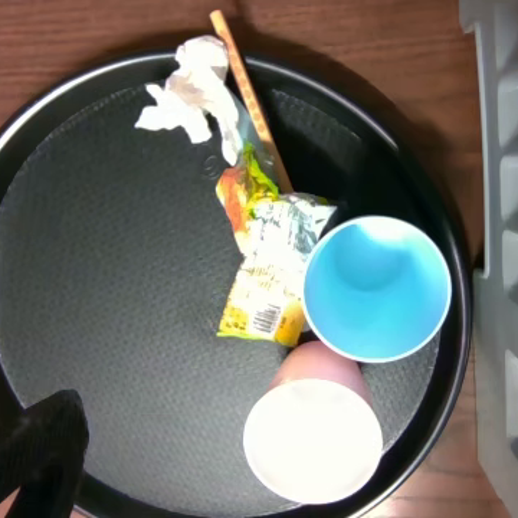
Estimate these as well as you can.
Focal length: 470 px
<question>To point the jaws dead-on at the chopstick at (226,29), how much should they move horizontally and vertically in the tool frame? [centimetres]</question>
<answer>The gripper should go 5.7 centimetres to the left and 7.9 centimetres up.</answer>
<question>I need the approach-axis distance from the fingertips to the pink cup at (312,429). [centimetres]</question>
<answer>I'd say 12.3 centimetres.</answer>
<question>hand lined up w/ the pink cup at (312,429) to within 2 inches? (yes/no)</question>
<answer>No.</answer>
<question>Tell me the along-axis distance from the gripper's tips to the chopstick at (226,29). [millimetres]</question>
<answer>Still 227 millimetres.</answer>
